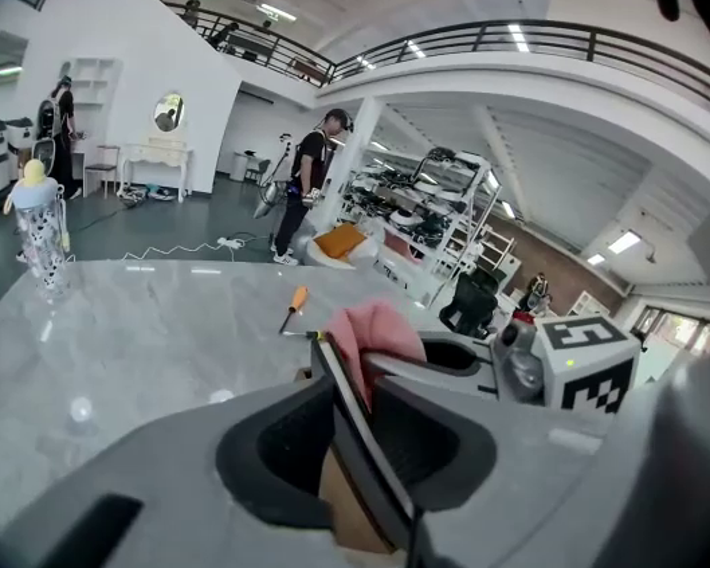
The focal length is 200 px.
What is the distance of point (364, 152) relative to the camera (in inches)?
108.89

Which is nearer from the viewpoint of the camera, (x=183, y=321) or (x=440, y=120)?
(x=183, y=321)

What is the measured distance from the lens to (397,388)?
81mm

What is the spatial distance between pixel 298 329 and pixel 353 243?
1991 mm

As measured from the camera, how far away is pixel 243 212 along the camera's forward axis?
9.333ft

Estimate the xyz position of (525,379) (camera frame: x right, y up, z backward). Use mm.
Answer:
(113, -64, -105)

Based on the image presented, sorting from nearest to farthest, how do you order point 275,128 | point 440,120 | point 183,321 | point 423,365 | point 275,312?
point 423,365
point 183,321
point 275,312
point 440,120
point 275,128

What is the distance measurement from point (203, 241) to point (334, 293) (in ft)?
6.575

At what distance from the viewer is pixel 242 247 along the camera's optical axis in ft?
6.570

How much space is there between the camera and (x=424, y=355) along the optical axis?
0.493 feet

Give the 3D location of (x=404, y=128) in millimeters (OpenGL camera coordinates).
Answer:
(1006, 3123, -3379)

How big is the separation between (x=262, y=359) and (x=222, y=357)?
0.068m

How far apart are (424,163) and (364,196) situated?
108.3 cm

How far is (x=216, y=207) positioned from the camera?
2.615 metres

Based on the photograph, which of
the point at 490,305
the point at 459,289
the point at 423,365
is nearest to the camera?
the point at 423,365

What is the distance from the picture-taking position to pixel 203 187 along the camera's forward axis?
2.683 m

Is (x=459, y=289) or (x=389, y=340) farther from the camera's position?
(x=459, y=289)

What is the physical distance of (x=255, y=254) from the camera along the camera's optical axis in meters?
2.004

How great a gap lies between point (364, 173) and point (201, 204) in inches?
97.96

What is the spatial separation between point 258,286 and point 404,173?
8.003 ft

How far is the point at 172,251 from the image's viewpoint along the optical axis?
145.0 cm

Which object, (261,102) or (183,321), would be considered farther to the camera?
(261,102)

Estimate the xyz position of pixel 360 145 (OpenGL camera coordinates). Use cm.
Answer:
(8.4, 209.4, -268.9)
